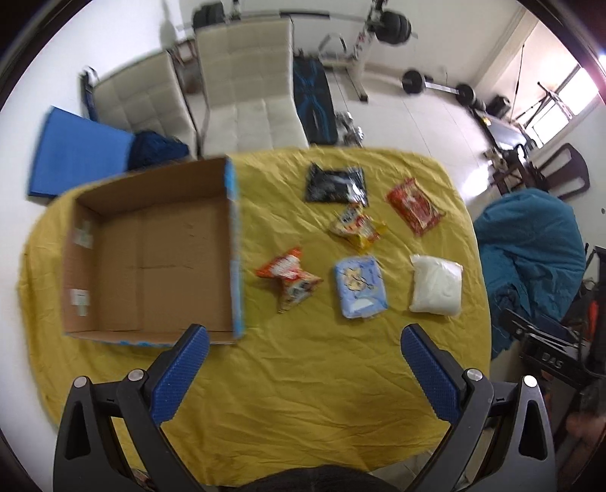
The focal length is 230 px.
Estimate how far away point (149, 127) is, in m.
0.651
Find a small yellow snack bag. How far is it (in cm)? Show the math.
Position in the image: (354, 226)
Edges: (340, 214), (375, 241)
Apparent size = √((375 - 340)² + (241 - 214)²) = 44 px
Physical size ≈ 8.0 cm
Depth = focal length × physical size / apparent size = 230 × 8.0 / 44 = 41.8 cm
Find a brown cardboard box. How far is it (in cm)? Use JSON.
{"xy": [152, 265], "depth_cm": 36.7}
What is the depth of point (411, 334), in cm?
10.0
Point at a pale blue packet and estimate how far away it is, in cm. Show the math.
Position in the image: (360, 287)
Edges: (354, 256), (366, 317)
Apparent size = √((366 - 354)² + (317 - 256)²) = 62 px
Physical size ≈ 10.4 cm
Depth = focal length × physical size / apparent size = 230 × 10.4 / 62 = 38.6 cm
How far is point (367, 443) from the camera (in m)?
0.279
